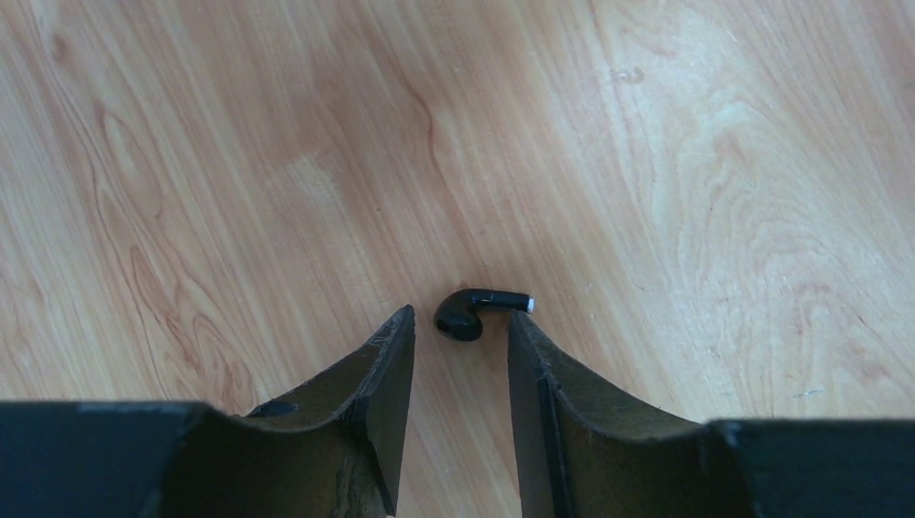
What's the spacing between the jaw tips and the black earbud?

0.3 centimeters

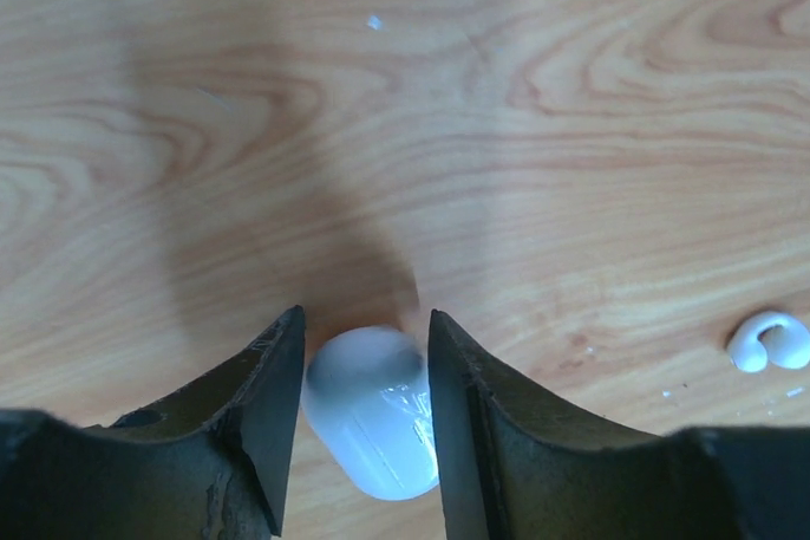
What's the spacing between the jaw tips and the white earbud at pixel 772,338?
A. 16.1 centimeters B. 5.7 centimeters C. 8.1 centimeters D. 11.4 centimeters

A.

